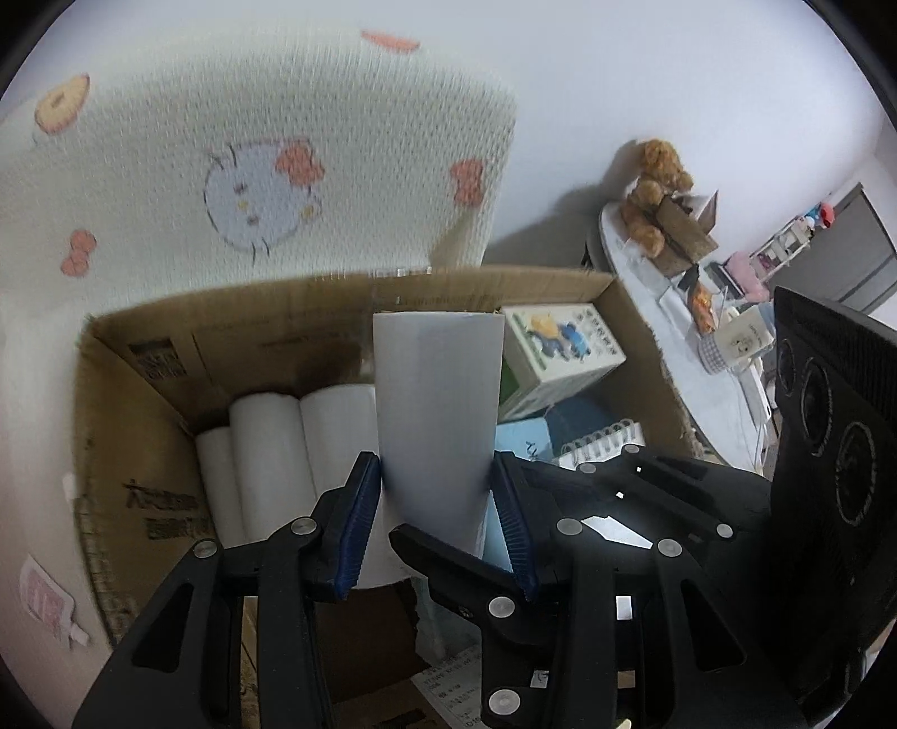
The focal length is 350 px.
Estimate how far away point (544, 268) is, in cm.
17.8
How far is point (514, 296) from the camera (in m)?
0.184
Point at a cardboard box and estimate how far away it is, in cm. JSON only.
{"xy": [163, 368], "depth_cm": 11.4}
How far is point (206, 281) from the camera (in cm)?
28.2
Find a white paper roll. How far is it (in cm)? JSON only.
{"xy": [437, 363], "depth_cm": 10.1}
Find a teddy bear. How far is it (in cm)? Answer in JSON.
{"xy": [665, 175], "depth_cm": 49.5}
